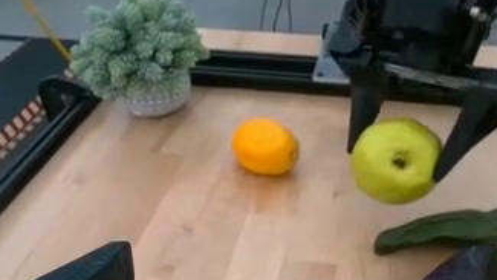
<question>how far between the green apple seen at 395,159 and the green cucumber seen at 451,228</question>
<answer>approximately 0.088 metres</answer>
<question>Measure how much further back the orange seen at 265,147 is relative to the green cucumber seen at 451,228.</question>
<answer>approximately 0.097 metres</answer>
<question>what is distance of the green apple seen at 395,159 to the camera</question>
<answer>approximately 0.395 metres</answer>
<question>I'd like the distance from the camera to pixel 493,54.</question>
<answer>approximately 0.708 metres</answer>
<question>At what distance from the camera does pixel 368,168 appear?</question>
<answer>approximately 0.400 metres</answer>
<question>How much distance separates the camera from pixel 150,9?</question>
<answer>approximately 0.587 metres</answer>
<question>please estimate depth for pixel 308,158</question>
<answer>approximately 0.557 metres</answer>
